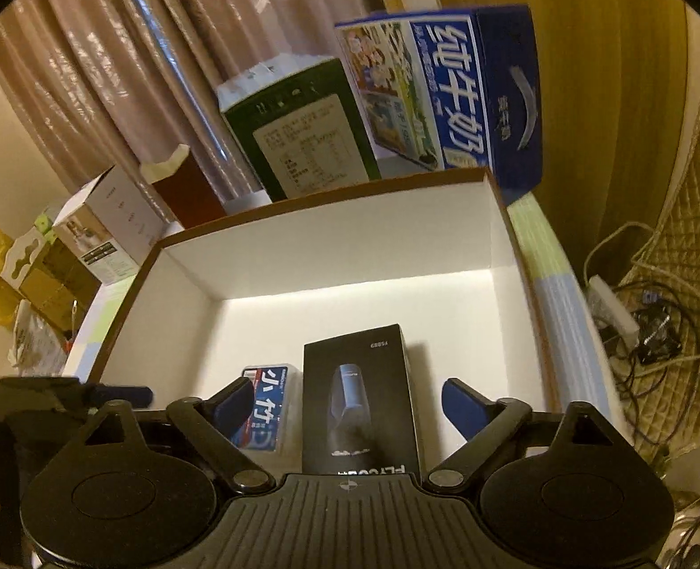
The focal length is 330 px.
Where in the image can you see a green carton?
(300, 137)

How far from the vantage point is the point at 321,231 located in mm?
295

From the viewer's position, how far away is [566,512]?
1.51 inches

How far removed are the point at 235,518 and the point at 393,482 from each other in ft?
0.097

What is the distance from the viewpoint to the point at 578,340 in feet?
0.766

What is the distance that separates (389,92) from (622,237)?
607mm

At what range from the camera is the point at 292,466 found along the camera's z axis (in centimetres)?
22.6

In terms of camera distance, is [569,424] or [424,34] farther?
[424,34]

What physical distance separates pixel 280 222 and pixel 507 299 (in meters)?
0.201

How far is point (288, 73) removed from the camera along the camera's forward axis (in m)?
0.276

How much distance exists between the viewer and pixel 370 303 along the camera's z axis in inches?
12.89

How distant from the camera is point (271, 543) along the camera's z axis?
3.8 cm

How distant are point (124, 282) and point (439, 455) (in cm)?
61.7

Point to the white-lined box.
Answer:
(331, 244)

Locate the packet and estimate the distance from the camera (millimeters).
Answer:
[269, 404], 255 millimeters

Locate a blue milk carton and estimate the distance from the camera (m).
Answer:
(465, 88), 0.270 m

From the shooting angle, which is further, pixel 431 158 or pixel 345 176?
pixel 431 158

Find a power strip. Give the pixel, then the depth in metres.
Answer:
(616, 306), 0.454 metres

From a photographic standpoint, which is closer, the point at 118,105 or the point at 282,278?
the point at 282,278

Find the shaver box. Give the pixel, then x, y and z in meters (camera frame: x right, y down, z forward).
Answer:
[360,400], at (0.007, 0.079, 0.220)

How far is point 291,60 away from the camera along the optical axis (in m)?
0.347

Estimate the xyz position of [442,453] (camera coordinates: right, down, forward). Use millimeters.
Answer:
(69, 124, 217)

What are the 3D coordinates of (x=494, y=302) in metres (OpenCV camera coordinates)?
(0.131, 0.015, 0.283)
